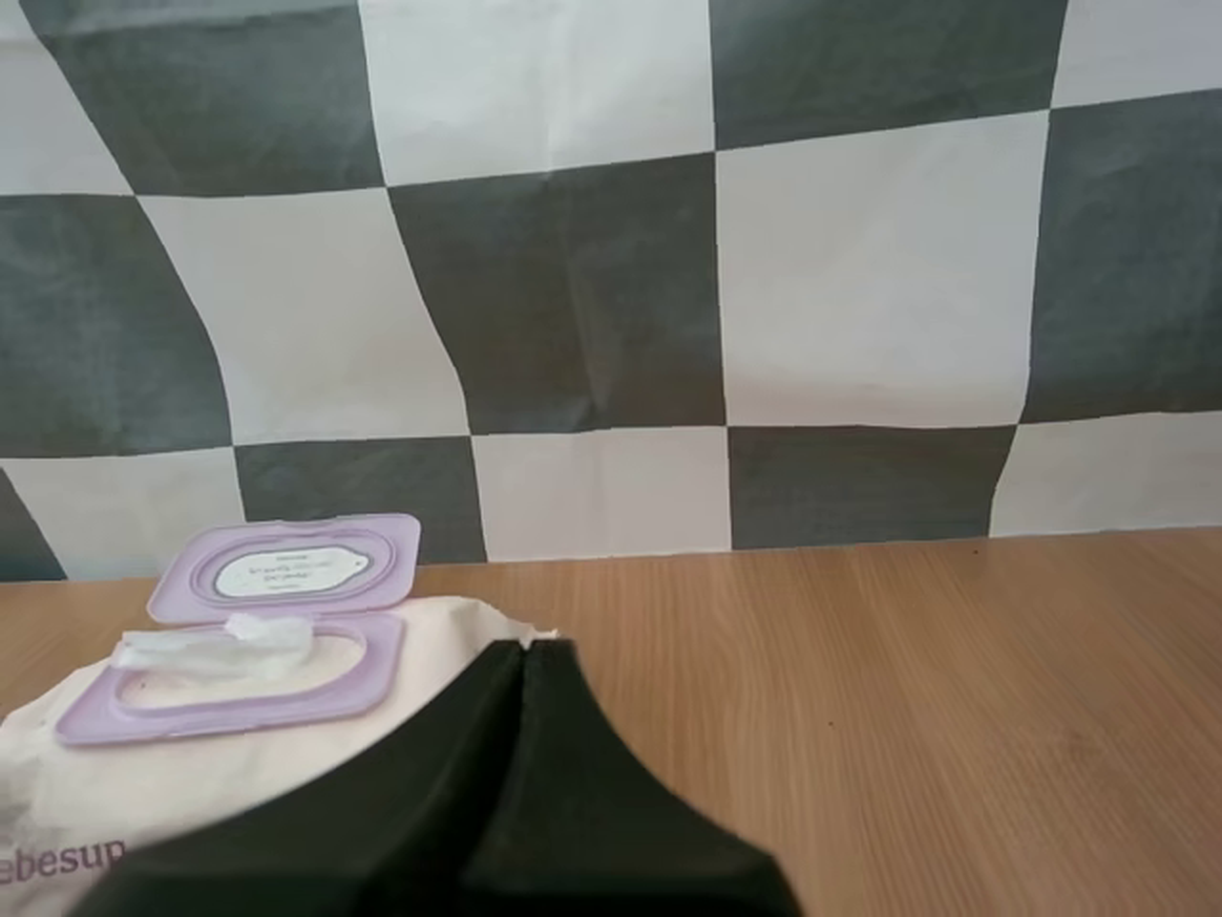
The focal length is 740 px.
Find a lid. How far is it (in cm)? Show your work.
Pixel: (346, 564)
Edges: (161, 579), (416, 559)
Size in the image = √((416 − 161)² + (579 − 559)²) = 256 px
True size ≈ 11.1 cm
Depth = focal length × true size ÷ size in the image = 740 × 11.1 ÷ 256 = 32.1 cm
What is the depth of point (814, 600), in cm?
42.0
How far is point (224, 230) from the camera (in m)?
0.40
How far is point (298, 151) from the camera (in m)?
0.36
